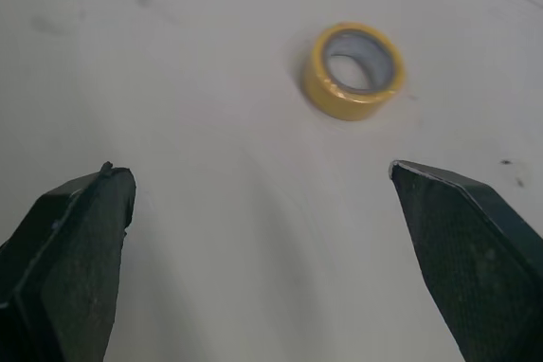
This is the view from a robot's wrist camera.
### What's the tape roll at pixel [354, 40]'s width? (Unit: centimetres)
4.9 cm.

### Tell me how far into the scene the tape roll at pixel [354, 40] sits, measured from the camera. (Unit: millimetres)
187 mm.

